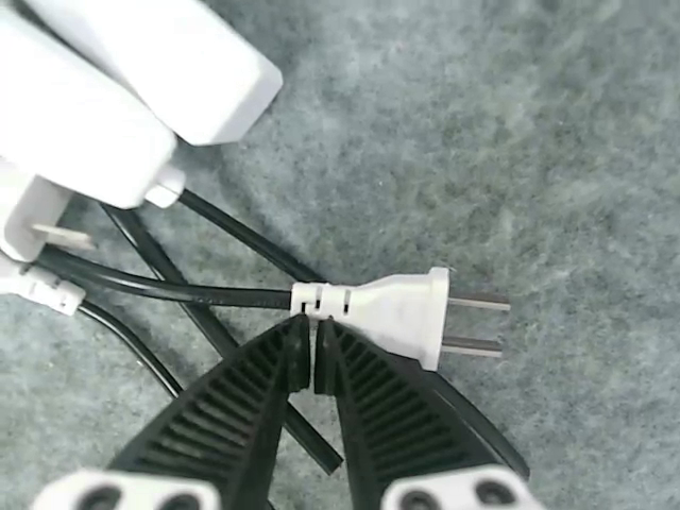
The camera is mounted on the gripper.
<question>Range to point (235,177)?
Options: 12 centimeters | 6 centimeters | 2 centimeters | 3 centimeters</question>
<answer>12 centimeters</answer>
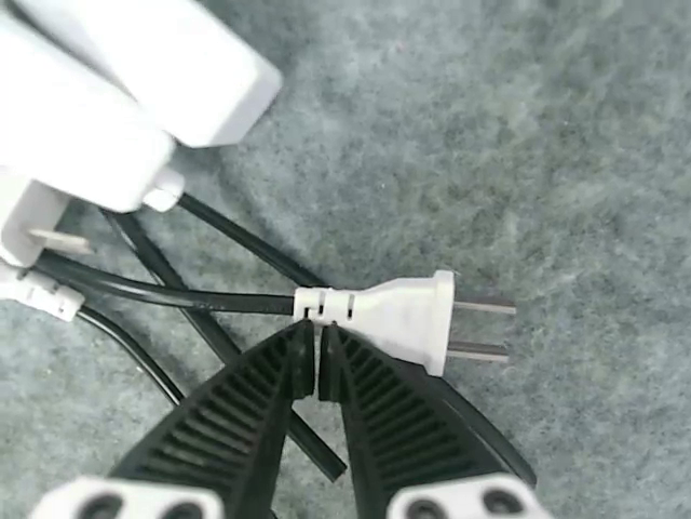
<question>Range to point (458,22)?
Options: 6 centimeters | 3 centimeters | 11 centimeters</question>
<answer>11 centimeters</answer>
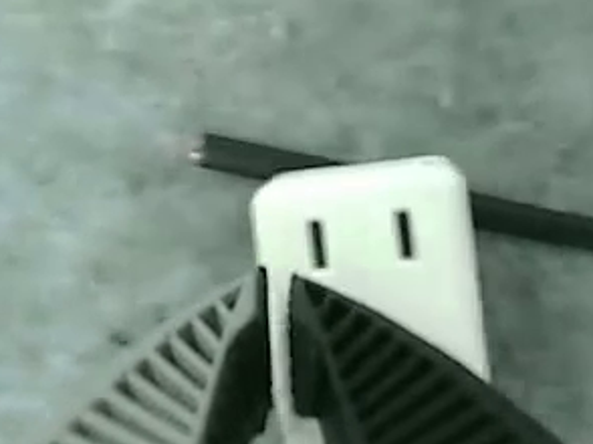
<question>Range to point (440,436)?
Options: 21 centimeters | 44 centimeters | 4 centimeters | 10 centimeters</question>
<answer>10 centimeters</answer>
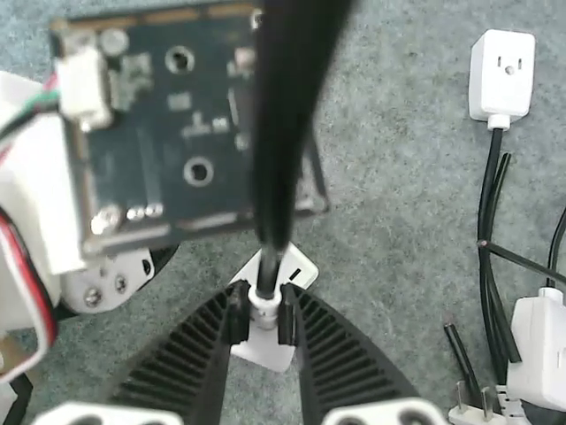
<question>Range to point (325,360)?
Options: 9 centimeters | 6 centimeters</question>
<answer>9 centimeters</answer>
